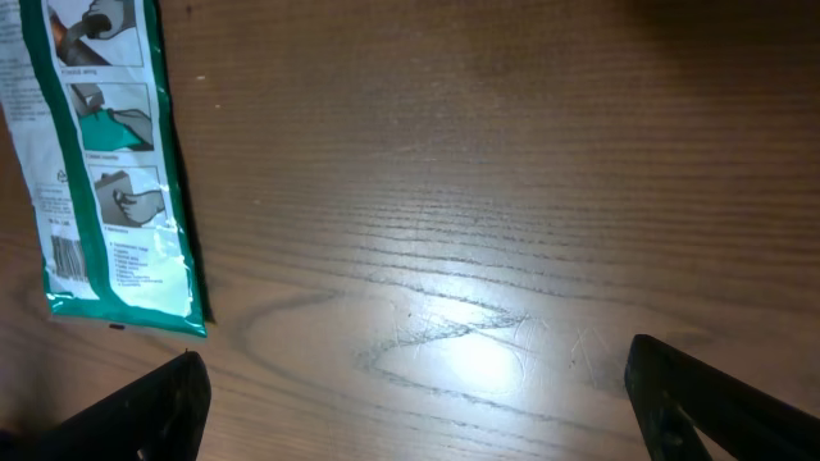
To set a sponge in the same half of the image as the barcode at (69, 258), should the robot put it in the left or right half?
left
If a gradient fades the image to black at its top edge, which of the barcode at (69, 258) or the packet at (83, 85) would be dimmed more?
the packet
